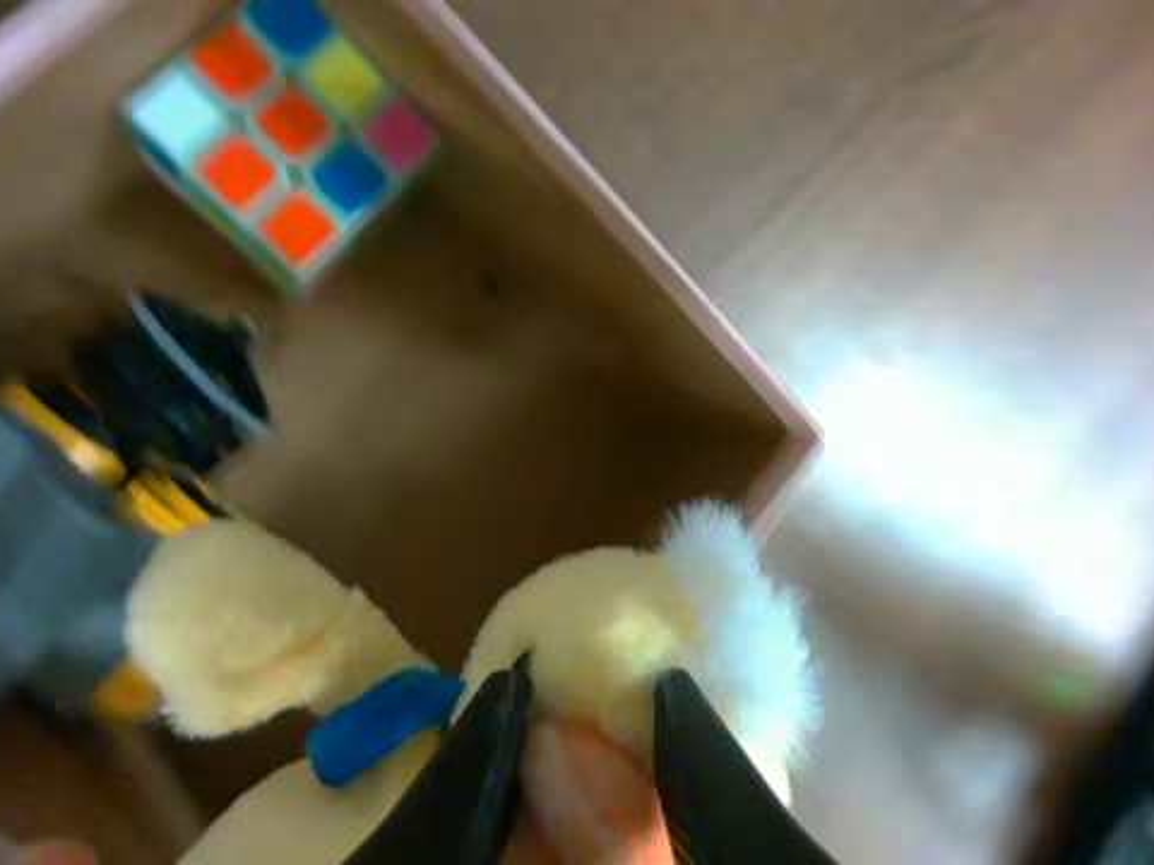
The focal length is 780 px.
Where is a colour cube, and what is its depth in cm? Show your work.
Position in the image: (282, 133)
Edge pixels: (202, 209), (360, 51)
Size in pixels = sqrt((360 - 202)**2 + (209 - 51)**2) = 223 px
Actual size ~ 5.8 cm
Depth = focal length * actual size / size in pixels = 780 * 5.8 / 223 = 20.3 cm
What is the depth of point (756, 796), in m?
0.063
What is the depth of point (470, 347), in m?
0.273
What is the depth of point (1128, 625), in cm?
40.9
